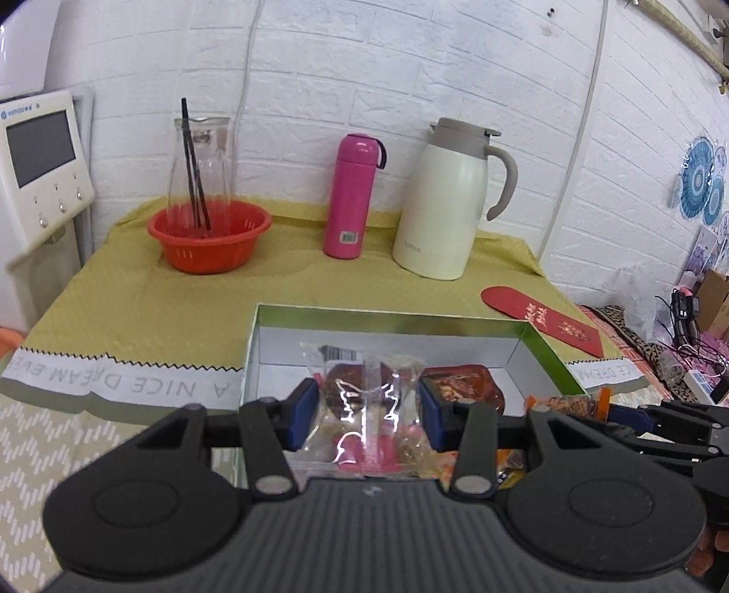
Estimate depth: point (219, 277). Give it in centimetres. 42.0 cm
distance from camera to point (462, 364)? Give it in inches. 13.8 in
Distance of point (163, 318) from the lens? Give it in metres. 0.326 m
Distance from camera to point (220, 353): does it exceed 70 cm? No
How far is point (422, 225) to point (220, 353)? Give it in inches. 14.1 in
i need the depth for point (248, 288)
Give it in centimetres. 41.2 cm
